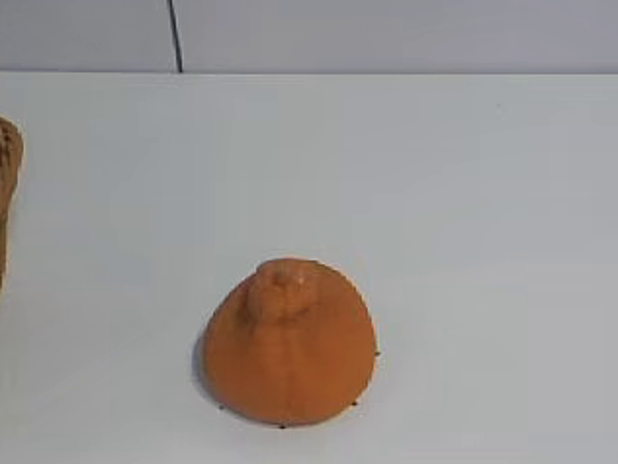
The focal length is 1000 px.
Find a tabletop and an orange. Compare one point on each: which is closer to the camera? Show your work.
Tabletop: at (532, 284), depth ≈ 53.4 cm
Orange: at (290, 343), depth ≈ 46.3 cm
Depths: 46.3 < 53.4
Closer to the camera: orange
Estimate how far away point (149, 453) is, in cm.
45.7
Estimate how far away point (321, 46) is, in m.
0.675
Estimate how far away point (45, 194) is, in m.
0.599
